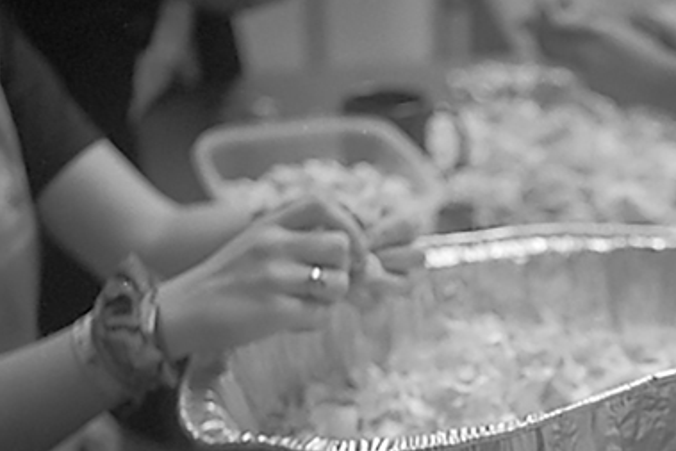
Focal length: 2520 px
Input: Which one's nearer, the white plastic container or the disposable foil pan? Reply in plain English.
Output: For the white plastic container versus the disposable foil pan, closer to the camera is the disposable foil pan.
Input: Calculate the distance from the disposable foil pan @ (575,441) to the white plastic container @ (318,145). Reply in plain English.
Output: In the real scene, the disposable foil pan @ (575,441) and the white plastic container @ (318,145) are separated by 0.49 meters, point to point.
